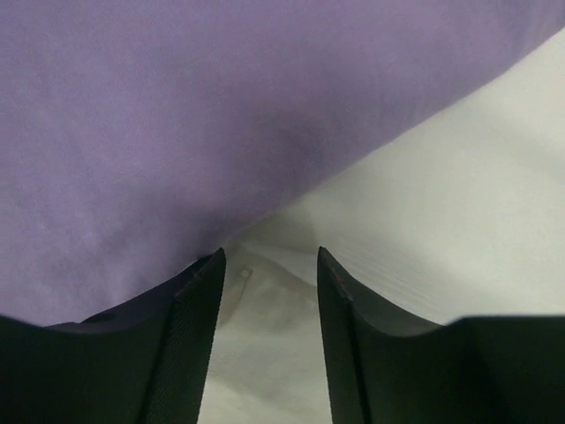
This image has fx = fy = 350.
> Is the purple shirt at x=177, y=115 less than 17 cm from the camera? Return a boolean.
True
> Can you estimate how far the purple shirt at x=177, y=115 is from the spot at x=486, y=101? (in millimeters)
126 mm.
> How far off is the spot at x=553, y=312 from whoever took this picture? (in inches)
6.6 in.
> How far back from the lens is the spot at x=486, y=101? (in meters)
0.145 m.
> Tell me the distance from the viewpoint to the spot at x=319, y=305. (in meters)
0.150 m.
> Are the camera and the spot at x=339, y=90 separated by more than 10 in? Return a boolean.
False
